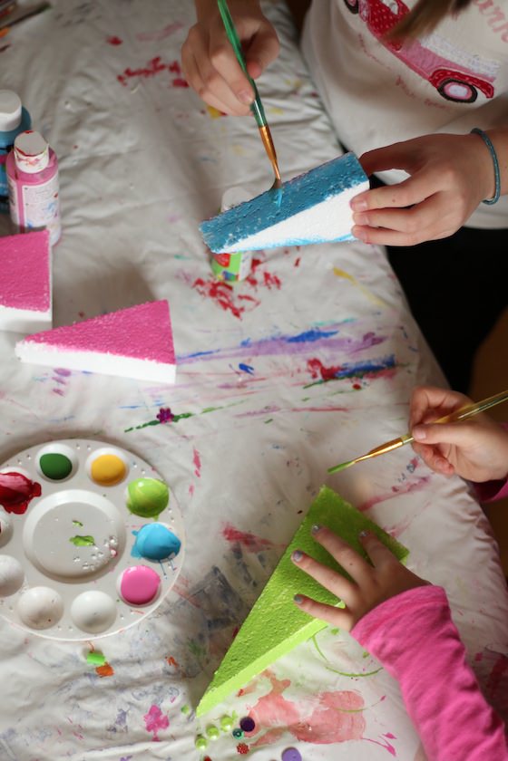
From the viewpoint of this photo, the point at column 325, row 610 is 92 centimetres away.
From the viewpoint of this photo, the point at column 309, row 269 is 112 centimetres away.
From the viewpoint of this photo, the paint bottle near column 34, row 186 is 100 centimetres away.
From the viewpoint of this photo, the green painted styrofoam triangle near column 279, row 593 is 93 centimetres away.
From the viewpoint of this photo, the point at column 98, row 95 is 117 centimetres away.
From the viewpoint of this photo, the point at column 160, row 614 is 92 centimetres away.
